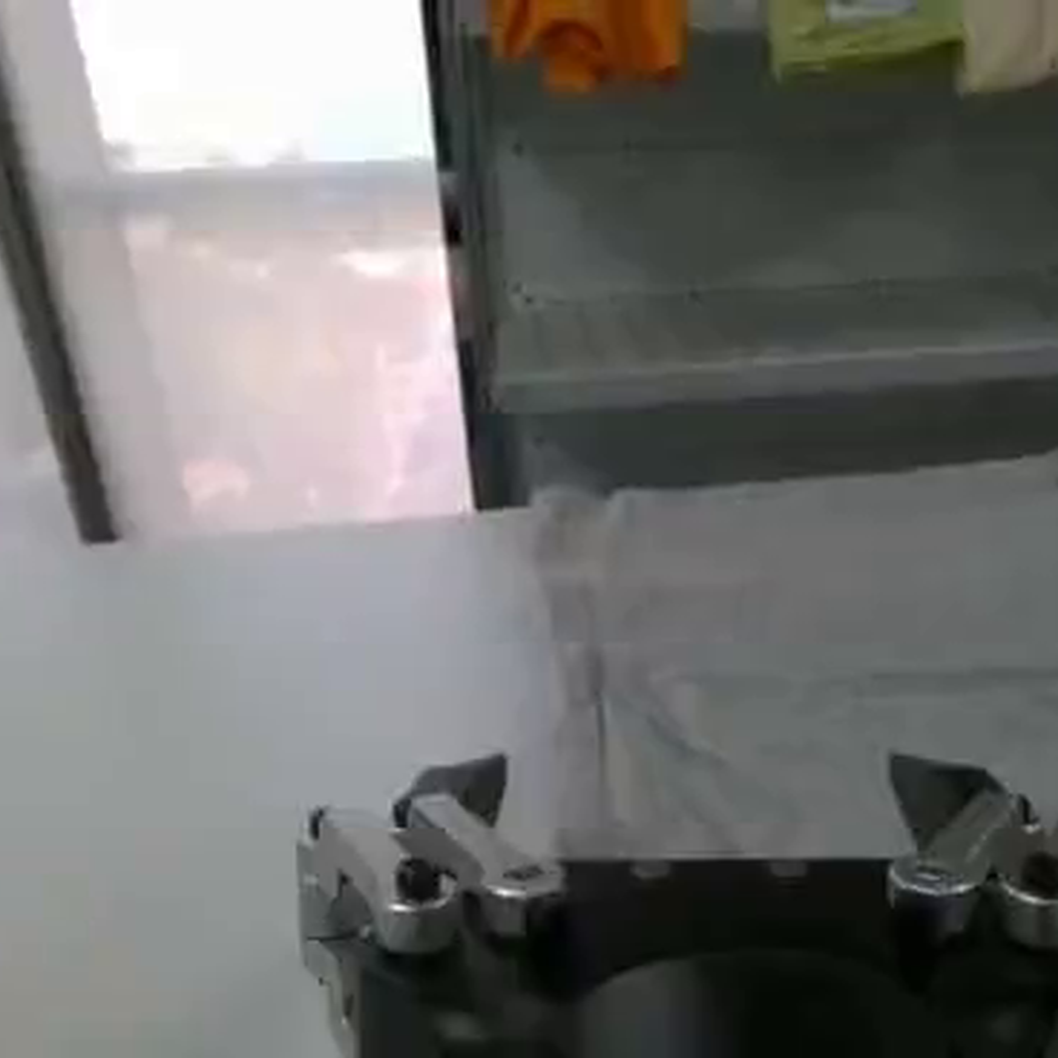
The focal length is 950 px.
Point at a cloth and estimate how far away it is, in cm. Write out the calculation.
Location: (599, 41)
Opposite edges: (493, 46), (682, 46)
Span in the image = 682 - 493 = 189 px
Real span: about 17.6 cm
Depth = focal length * real span / span in the image = 950 * 17.6 / 189 = 88.5 cm
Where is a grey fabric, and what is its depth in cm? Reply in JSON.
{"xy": [981, 616], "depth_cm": 36.1}
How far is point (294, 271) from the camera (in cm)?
148.2
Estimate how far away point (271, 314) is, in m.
1.504
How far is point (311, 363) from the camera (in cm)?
153.8
